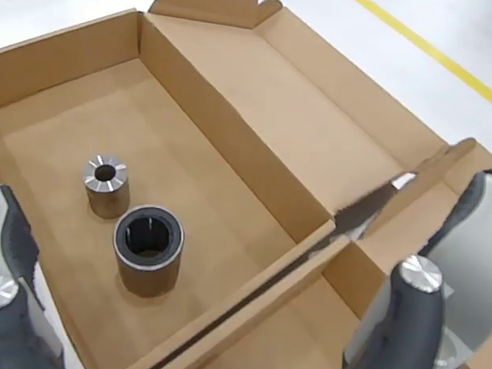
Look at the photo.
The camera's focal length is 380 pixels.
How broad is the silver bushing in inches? around 1.3 inches
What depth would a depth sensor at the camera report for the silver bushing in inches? around 12.6 inches
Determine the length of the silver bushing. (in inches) around 2.3 inches
